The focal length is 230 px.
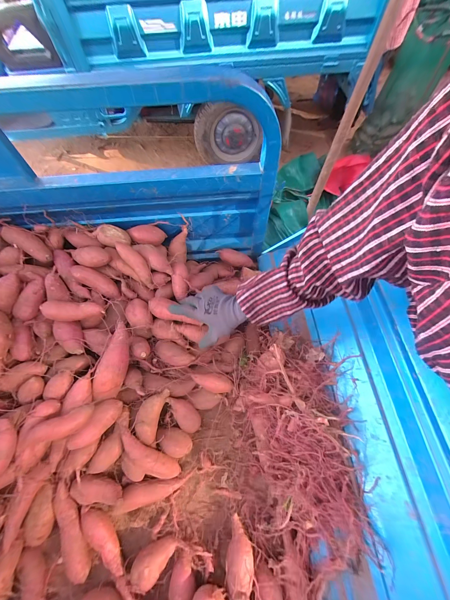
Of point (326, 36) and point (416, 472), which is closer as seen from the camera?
point (416, 472)

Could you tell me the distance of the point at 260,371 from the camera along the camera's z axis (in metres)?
0.506

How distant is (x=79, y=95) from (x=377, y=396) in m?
0.684

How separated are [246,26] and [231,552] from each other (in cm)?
197.1

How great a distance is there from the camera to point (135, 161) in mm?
2020

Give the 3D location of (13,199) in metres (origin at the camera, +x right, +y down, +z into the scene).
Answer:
(-0.423, -0.201, 0.468)

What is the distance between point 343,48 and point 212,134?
0.804 meters

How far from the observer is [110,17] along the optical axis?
1.026 metres

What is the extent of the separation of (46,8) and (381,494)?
1.844 metres

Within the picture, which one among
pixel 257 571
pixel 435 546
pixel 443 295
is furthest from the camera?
pixel 257 571

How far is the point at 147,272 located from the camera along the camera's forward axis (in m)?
0.538

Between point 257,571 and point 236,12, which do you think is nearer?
point 257,571

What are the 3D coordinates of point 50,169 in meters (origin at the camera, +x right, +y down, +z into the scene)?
(-1.332, -0.995, 1.786)

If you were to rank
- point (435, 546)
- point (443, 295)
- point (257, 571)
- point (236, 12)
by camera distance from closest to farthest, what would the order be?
point (443, 295) → point (435, 546) → point (257, 571) → point (236, 12)

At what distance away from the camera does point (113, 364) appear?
47.2 cm

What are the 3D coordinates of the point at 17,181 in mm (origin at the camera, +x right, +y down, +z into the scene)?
(-394, -226, 446)

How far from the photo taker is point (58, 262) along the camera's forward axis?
1.734ft

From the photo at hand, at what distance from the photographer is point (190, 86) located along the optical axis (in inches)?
13.17

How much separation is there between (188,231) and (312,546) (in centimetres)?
68.9

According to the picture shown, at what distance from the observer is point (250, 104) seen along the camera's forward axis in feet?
1.198

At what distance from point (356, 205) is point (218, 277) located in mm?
439

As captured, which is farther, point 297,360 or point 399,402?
point 297,360

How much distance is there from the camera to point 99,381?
46.2cm
